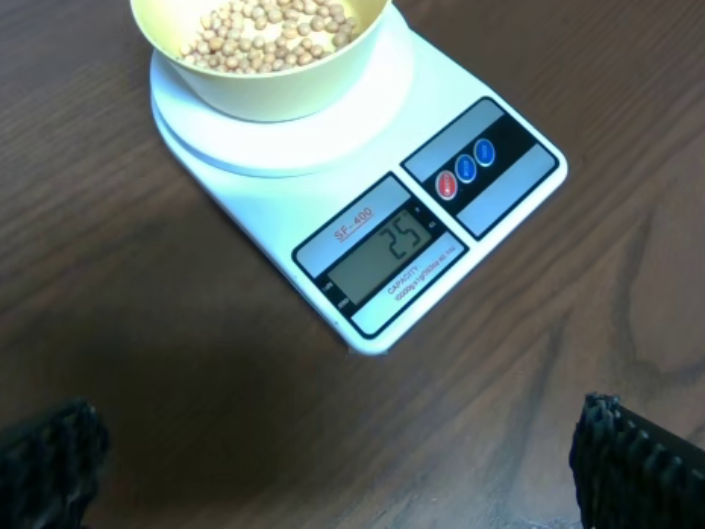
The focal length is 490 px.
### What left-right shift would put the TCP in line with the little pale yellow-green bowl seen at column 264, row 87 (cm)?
3.3 cm to the left.

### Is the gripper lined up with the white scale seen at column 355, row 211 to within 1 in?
Yes.

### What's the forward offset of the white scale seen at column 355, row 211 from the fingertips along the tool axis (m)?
About 0.154 m.

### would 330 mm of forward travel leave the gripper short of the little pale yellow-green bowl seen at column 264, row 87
No.

